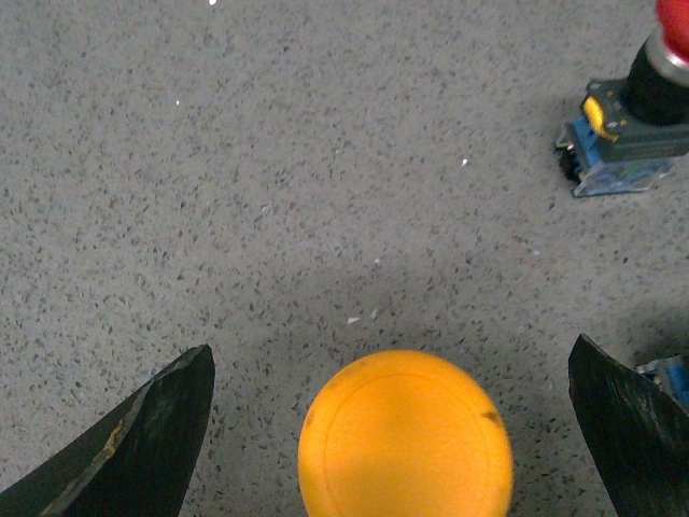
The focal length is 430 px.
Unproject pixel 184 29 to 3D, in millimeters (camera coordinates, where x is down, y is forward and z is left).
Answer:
(-134, 243, 91)

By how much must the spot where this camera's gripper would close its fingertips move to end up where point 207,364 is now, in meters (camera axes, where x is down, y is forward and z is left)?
(0.000, -0.009, 0.039)

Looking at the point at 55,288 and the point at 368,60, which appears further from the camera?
the point at 368,60

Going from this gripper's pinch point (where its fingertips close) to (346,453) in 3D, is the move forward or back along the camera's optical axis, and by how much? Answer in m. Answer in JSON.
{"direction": "back", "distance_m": 0.021}

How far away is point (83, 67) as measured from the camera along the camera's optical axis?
0.759 ft

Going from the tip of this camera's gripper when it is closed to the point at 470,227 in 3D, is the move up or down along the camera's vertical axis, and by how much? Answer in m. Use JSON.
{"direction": "up", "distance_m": 0.037}

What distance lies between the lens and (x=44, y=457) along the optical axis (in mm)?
151

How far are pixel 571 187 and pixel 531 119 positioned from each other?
0.140ft

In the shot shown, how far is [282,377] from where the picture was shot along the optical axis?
0.530ft

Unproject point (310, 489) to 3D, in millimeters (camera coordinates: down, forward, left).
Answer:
(42, 81, 6)

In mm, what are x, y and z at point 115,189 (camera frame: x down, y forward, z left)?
(-35, 198, 106)

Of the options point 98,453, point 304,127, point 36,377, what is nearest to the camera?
point 98,453

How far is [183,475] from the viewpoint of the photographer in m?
0.085

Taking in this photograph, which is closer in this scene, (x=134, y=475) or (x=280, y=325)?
(x=134, y=475)

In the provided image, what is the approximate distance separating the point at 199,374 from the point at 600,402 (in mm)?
82

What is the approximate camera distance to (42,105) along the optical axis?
0.220 meters

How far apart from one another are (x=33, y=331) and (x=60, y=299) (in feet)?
0.049

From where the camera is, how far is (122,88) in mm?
224

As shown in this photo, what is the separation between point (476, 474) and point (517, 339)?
9.9 cm

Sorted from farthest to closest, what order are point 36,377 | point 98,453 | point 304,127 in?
point 304,127
point 36,377
point 98,453

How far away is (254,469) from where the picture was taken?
0.488 feet

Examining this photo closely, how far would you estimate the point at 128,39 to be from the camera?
0.789 ft

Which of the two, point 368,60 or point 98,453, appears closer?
point 98,453

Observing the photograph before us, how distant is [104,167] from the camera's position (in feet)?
0.666

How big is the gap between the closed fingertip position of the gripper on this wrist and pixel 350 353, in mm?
65

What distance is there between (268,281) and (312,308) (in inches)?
0.87

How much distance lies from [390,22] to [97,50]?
0.165 meters
